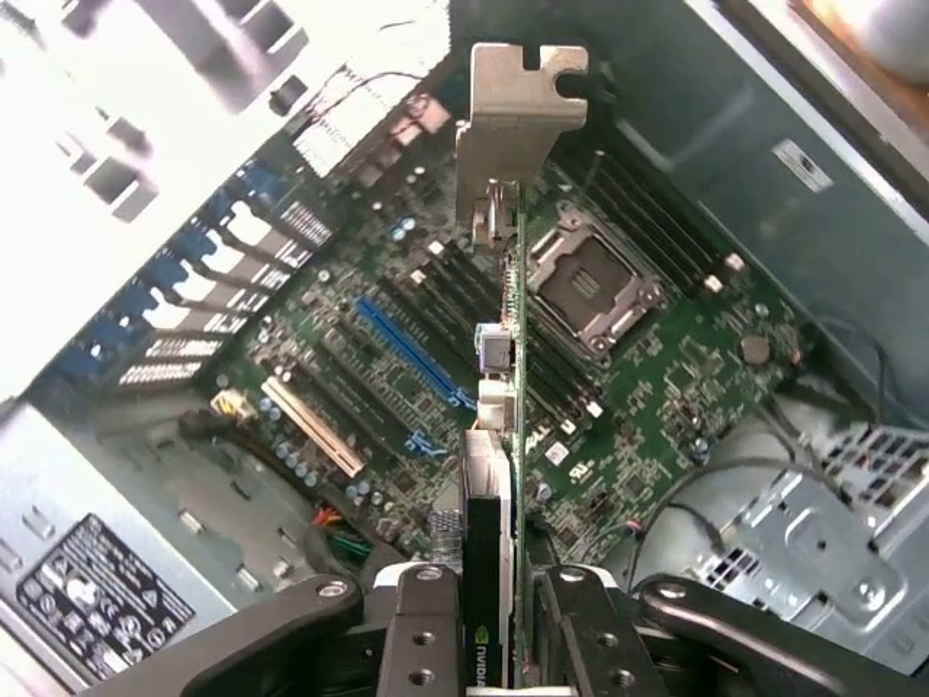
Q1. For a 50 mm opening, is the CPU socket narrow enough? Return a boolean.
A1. false

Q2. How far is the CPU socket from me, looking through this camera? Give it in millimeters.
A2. 388

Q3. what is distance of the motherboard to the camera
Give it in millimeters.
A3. 384

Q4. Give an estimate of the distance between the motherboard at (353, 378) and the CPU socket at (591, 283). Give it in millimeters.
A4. 173

